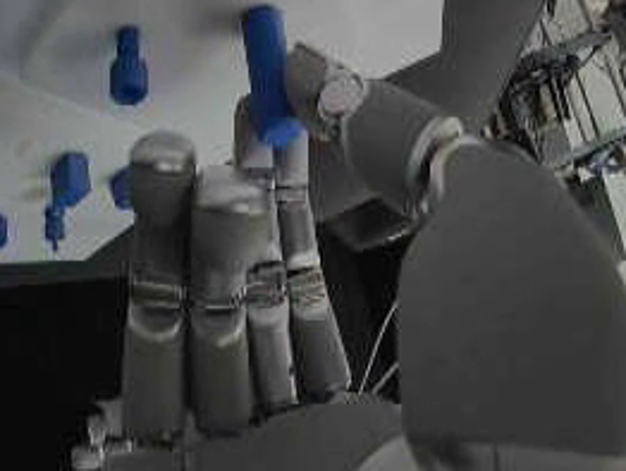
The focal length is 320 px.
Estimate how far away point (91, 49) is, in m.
0.088
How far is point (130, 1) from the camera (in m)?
0.081
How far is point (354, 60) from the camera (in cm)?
18.2
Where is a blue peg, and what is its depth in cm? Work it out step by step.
Pixel: (266, 68)
Edges: (257, 5), (279, 147)
Apparent size = sqrt((279 - 257)^2 + (147 - 5)^2) = 144 px
Actual size: about 4.6 cm
Depth = focal length * actual size / apparent size = 320 * 4.6 / 144 = 10.2 cm
